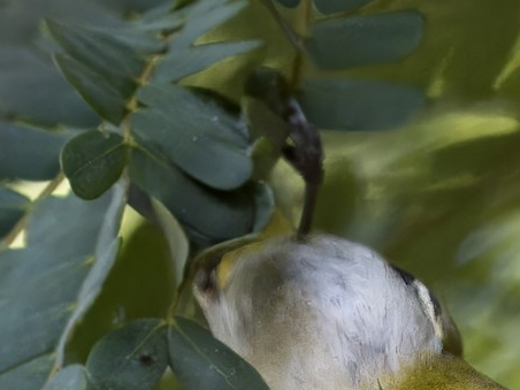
Operator: open gripper how much for the blue-green leaf @ (360, 104)? [centimeters] Digits only.
Robot: 0.8
Operator: Estimate depth: the blue-green leaf @ (360, 104). [centimeters] Digits only.
Robot: 27.0
Operator: Not the pixel distance, the real one: how far is the blue-green leaf @ (360, 104) from the small yellow bird @ (384, 387)? [centimeters] Digits only.
Robot: 5.0
